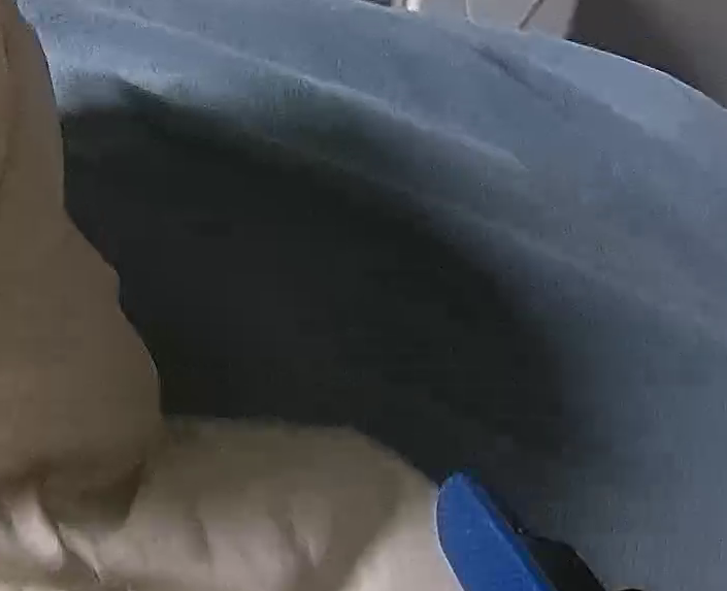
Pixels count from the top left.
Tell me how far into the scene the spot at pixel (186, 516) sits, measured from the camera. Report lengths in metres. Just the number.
0.180
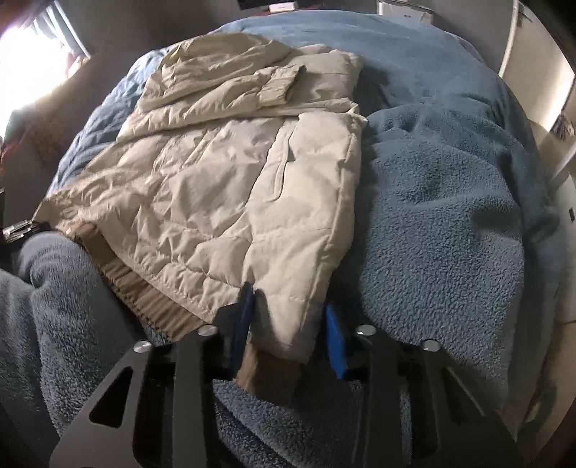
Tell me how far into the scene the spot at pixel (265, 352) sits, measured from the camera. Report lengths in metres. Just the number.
0.096
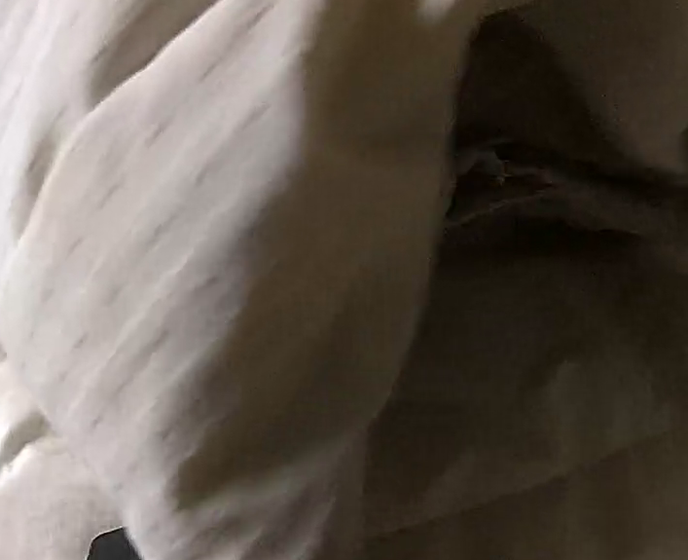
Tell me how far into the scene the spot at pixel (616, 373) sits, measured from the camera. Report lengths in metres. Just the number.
0.148
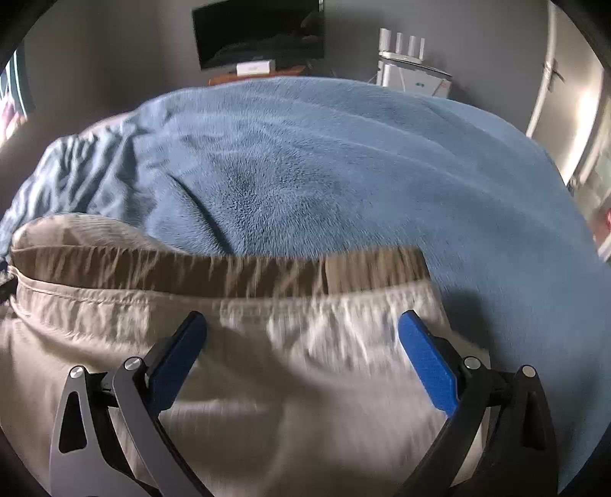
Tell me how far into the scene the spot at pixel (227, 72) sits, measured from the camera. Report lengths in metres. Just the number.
0.981
